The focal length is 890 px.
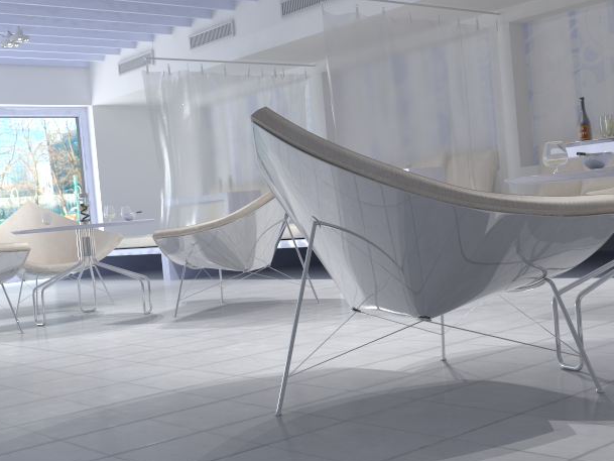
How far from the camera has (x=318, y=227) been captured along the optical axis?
7.41 ft

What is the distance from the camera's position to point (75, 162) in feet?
40.3

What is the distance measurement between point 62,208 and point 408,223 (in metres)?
10.7

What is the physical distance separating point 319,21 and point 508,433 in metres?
6.16

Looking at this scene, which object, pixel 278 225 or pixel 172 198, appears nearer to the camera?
pixel 278 225

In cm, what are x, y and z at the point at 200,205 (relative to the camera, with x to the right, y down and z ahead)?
(-97, -23, 806)

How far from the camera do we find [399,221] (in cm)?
204

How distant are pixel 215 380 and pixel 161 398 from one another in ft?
0.85

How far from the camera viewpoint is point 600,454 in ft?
5.55

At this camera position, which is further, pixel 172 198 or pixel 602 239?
pixel 172 198

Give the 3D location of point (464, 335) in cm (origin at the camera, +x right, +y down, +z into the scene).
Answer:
(56, 38, 327)

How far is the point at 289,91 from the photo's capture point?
897cm

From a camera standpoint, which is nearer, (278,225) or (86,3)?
(278,225)

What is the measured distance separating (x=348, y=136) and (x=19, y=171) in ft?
22.4

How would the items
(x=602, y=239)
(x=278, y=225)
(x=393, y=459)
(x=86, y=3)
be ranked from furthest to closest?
(x=86, y=3), (x=278, y=225), (x=602, y=239), (x=393, y=459)

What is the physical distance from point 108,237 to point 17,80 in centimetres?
468

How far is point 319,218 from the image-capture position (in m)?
2.23

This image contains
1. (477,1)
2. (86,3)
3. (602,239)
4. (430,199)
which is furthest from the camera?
(86,3)

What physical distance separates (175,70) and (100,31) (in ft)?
2.82

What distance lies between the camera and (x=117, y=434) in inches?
83.3

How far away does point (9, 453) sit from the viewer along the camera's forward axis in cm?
200

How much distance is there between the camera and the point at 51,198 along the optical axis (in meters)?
12.0

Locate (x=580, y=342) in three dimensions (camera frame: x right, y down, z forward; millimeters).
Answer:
(657, 271, 2225)
